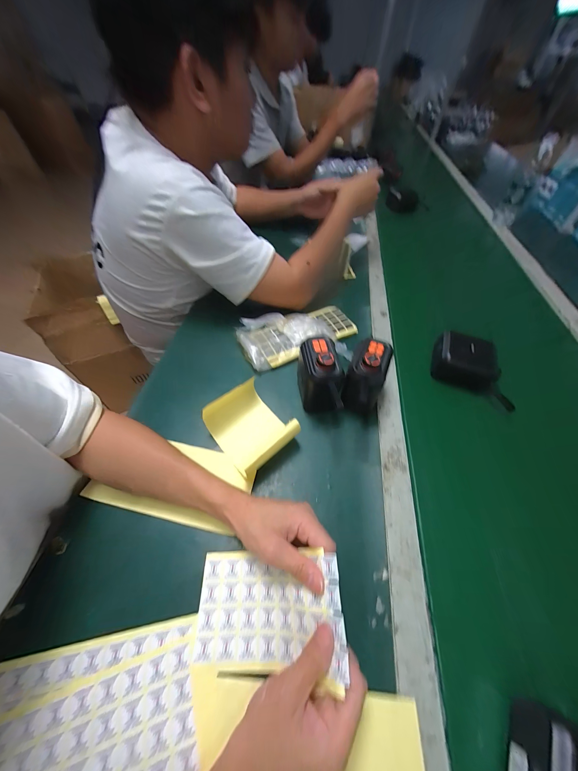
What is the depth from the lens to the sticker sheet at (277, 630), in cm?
24.5
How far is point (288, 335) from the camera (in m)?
0.494
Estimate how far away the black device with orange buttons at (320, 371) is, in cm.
40.2
